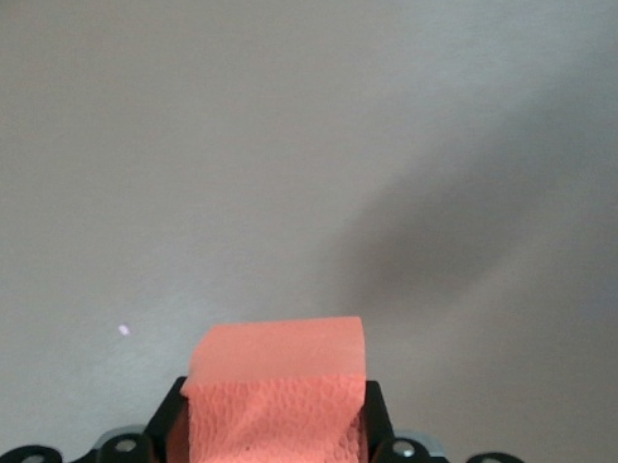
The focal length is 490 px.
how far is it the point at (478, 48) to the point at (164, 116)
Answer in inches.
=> 8.7 inches
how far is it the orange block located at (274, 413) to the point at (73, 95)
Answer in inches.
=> 11.8 inches
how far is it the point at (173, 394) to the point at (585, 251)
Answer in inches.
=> 11.6 inches
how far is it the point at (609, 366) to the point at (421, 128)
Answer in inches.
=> 8.1 inches
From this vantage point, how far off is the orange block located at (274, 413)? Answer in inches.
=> 5.4 inches
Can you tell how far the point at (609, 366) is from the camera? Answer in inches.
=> 13.0 inches
